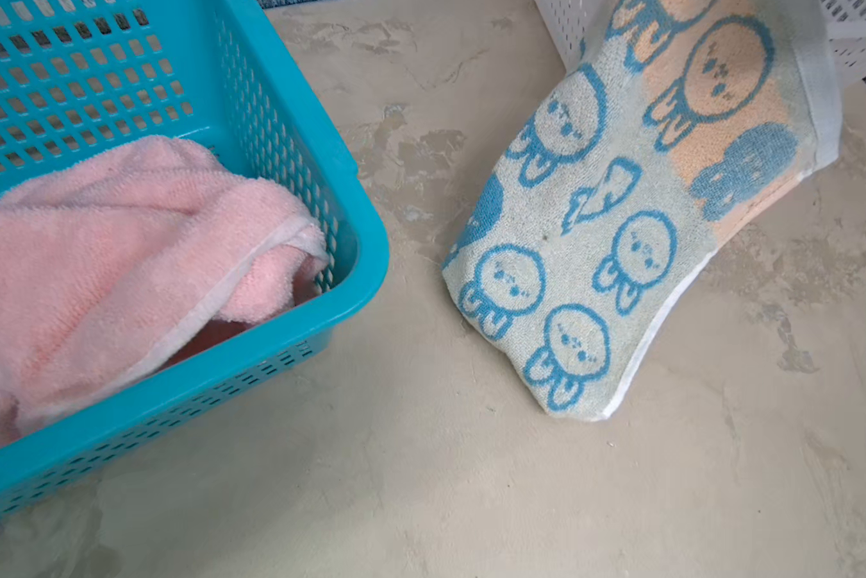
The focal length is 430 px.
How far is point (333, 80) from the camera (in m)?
0.369
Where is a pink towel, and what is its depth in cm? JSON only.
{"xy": [66, 287], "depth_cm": 19.6}
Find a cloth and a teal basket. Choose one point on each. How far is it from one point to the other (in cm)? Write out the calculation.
Cloth: pixel (690, 121), depth ≈ 21.4 cm
Teal basket: pixel (49, 59), depth ≈ 25.5 cm
Difference across the image ≈ 36.3 cm
Depth difference = 25.5 − 21.4 = 4.1 cm
Distance = √(difference across the image² + depth difference²) = √(36.3² + 4.1²) = 36.5 cm
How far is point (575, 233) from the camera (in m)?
0.254
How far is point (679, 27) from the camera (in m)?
0.208
